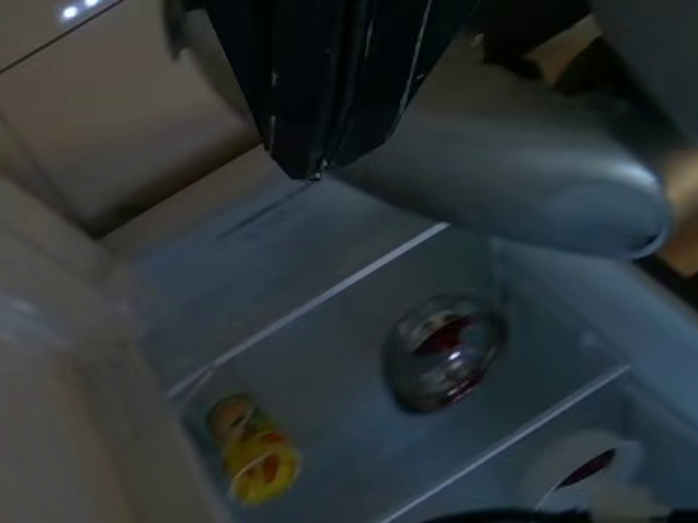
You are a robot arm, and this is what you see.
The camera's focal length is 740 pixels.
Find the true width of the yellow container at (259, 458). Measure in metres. about 0.067 m
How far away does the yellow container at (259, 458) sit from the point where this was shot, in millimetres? about 746 mm
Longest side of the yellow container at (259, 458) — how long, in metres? about 0.113 m
